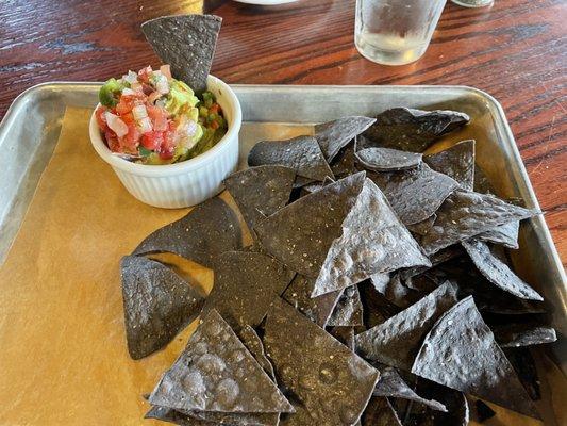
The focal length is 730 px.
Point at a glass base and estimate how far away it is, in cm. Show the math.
Pixel: (388, 51)
Edges: (354, 44), (421, 55)
Apparent size = √((421 − 354)² + (55 − 44)²) = 68 px
Actual size ≈ 5.1 cm
Depth = focal length × actual size / apparent size = 730 × 5.1 / 68 = 54.7 cm
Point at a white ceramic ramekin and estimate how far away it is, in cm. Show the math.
Pixel: (185, 171)
Edges: (126, 187), (237, 136)
Apparent size = √((237 − 126)² + (187 − 136)²) = 122 px
Actual size ≈ 7.6 cm
Depth = focal length × actual size / apparent size = 730 × 7.6 / 122 = 45.5 cm
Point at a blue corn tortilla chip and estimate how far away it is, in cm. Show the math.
Pixel: (217, 376)
Edges: (172, 364), (293, 408)
Apparent size = √((293 − 172)² + (408 − 364)²) = 129 px
Actual size ≈ 6.6 cm
Depth = focal length × actual size / apparent size = 730 × 6.6 / 129 = 37.3 cm
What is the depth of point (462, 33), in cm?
57.7
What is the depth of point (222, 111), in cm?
46.0
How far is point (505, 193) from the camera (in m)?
0.448
